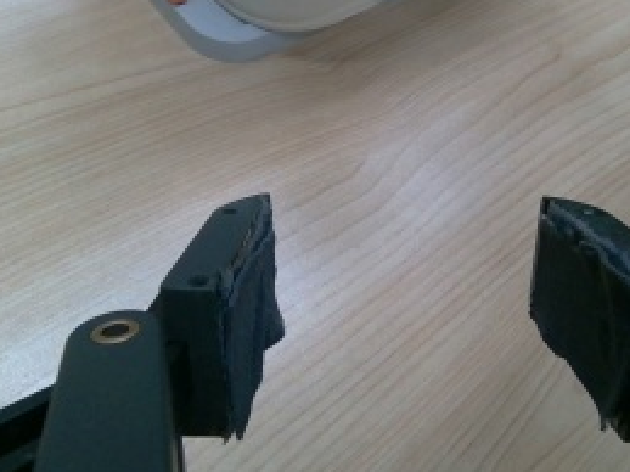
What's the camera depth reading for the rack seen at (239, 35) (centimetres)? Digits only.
23.4
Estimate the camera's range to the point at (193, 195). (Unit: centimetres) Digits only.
20.8
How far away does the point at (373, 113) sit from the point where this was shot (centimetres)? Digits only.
24.7
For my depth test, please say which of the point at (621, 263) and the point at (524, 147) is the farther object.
point at (524, 147)
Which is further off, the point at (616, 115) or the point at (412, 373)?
point at (616, 115)
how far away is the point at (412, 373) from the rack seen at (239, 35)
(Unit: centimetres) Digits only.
16.1
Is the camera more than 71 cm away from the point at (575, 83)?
no
